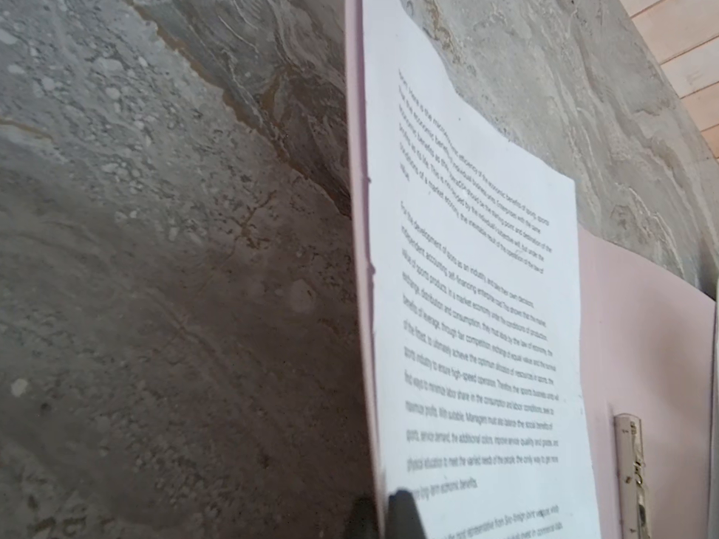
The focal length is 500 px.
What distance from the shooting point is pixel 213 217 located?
0.148 metres

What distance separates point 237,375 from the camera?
0.478 feet

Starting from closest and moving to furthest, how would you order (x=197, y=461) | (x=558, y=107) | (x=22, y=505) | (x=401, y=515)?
(x=401, y=515) → (x=22, y=505) → (x=197, y=461) → (x=558, y=107)

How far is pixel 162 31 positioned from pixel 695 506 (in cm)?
42.0

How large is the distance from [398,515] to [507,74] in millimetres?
253

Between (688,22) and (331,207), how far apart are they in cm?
52.2

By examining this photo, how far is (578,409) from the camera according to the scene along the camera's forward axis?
0.852 ft

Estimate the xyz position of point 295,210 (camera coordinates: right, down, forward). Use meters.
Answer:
(-0.021, -0.019, 0.168)

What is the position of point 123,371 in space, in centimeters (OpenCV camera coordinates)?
(-5.8, 2.3, 12.7)

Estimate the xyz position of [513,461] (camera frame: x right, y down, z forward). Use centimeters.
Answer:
(6.1, 7.1, 20.0)

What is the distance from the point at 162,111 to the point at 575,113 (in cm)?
28.8

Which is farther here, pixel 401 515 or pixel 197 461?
pixel 197 461

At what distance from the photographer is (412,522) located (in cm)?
8.7

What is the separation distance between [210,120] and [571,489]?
22.0 centimetres

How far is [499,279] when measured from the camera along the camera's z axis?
0.213 m

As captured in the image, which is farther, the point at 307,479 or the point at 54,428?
the point at 307,479

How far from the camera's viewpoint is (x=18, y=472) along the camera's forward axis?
111 millimetres

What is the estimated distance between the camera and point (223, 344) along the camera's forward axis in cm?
14.5

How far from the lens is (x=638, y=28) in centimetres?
50.5

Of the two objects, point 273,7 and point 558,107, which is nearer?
point 273,7

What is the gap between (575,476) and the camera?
0.797ft

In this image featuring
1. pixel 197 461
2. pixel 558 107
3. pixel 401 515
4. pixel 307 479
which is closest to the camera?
pixel 401 515

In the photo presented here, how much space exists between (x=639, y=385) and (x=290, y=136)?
0.277m
